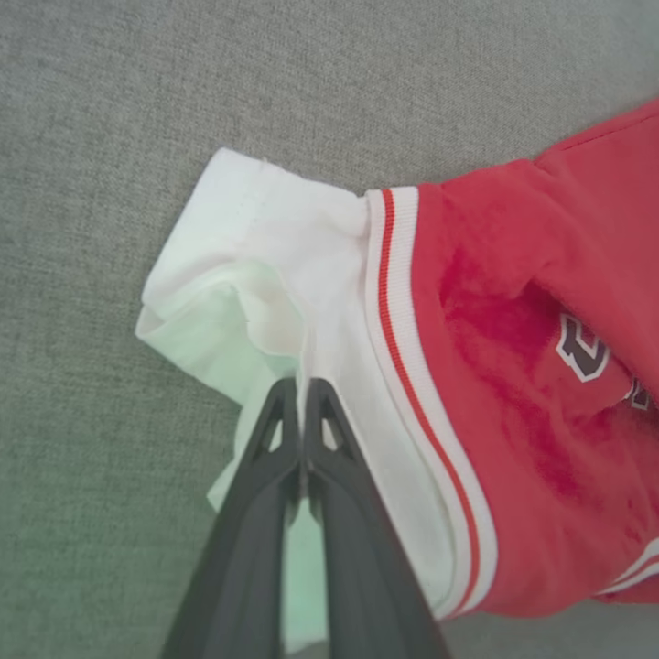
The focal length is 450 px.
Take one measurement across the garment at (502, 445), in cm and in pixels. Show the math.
True size ≈ 13.5 cm
Edges: (468, 174), (524, 615)
Size in pixels = √((524 − 468)² + (615 − 174)²) = 445 px
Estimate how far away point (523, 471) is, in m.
0.139
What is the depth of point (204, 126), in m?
0.126
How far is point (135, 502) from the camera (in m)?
0.116
